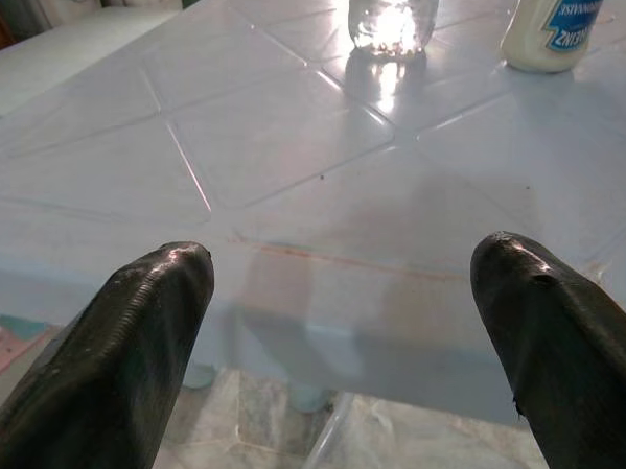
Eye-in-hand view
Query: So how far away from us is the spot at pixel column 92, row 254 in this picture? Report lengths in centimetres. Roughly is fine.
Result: 16 centimetres.
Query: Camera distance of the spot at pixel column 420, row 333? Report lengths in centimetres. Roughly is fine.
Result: 13 centimetres.
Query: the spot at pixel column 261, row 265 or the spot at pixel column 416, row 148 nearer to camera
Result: The spot at pixel column 261, row 265.
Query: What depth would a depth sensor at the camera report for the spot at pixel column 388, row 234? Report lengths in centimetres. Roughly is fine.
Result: 17 centimetres.
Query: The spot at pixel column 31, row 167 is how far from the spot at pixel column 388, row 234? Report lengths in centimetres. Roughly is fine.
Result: 17 centimetres.
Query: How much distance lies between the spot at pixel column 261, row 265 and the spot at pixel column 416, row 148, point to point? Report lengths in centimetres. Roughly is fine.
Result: 11 centimetres.
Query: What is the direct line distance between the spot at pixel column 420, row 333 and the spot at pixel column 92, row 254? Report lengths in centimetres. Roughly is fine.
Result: 12 centimetres.
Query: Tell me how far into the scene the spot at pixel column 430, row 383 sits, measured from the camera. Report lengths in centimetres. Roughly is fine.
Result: 14 centimetres.
